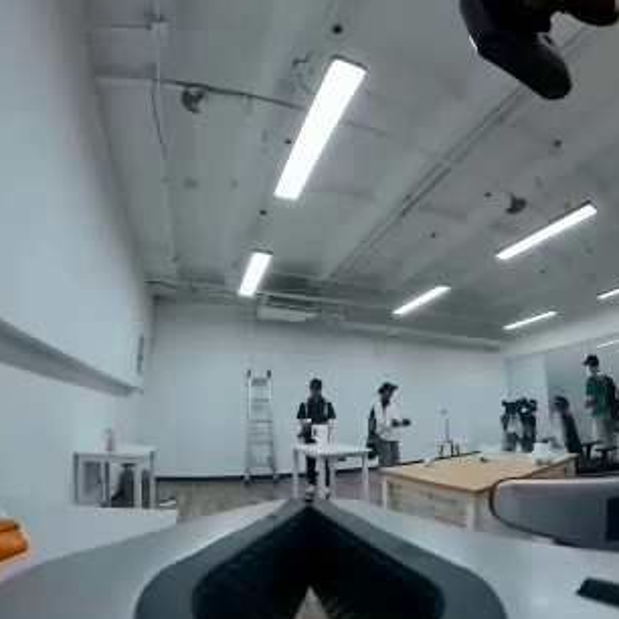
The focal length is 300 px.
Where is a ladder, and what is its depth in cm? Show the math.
Location: (257, 385)
Edges: (261, 377), (261, 468)
Span in the image = 468 - 377 = 91 px
True span ≈ 158.8 cm
Depth = focal length * true span / span in the image = 300 * 158.8 / 91 = 523.5 cm
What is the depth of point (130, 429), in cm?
380.5
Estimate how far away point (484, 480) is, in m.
1.436
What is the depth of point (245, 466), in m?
4.813
